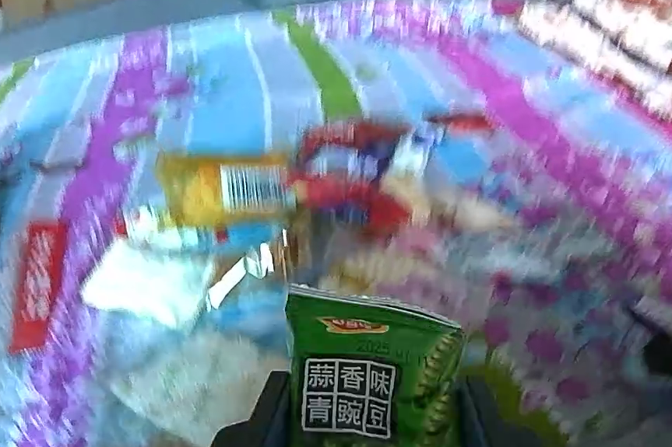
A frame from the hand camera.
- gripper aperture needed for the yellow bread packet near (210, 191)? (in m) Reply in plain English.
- Side to side, the width of the yellow bread packet near (210, 191) is about 0.044 meters.
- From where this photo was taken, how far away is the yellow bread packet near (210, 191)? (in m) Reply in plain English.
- From where the picture was taken, the yellow bread packet near (210, 191) is about 0.274 meters away.
